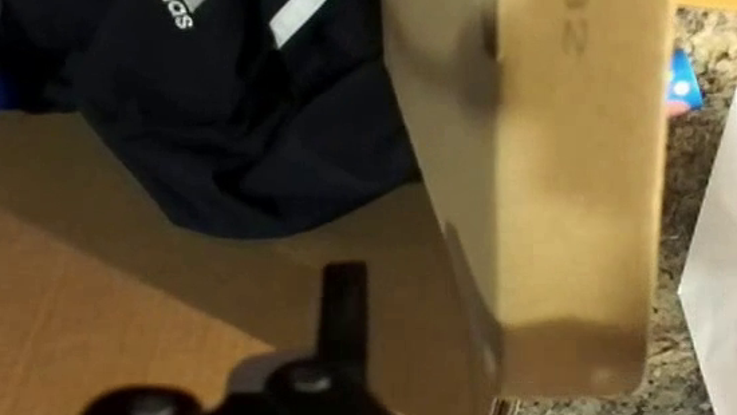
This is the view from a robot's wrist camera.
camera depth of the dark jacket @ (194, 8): 0.374 metres
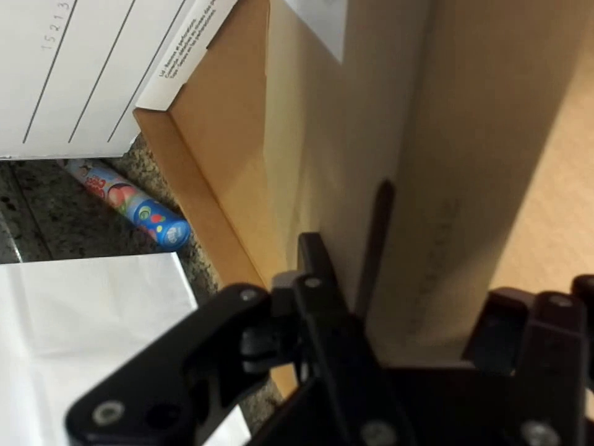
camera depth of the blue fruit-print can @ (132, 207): 0.463 metres
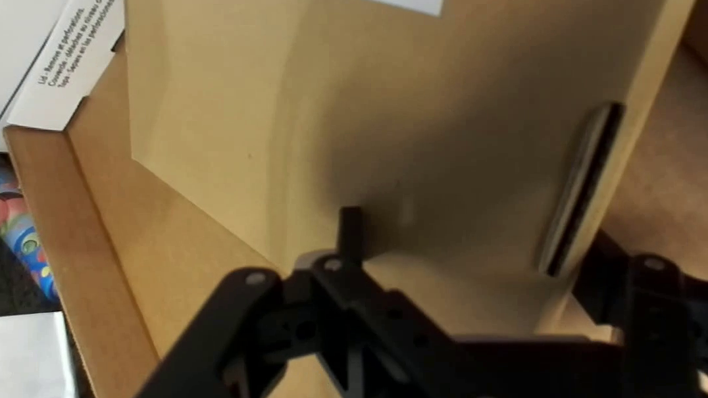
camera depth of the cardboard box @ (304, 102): 0.158 metres
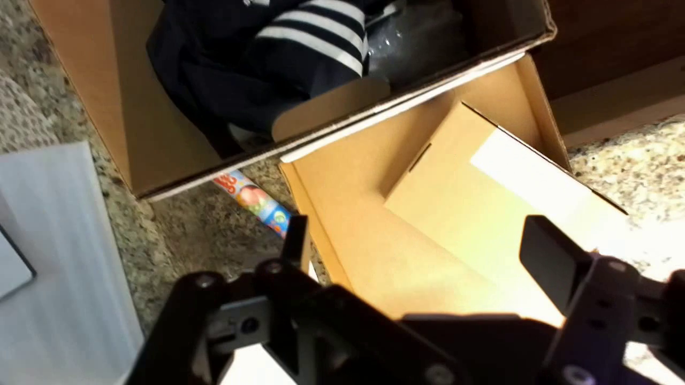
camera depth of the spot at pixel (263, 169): 0.551 metres
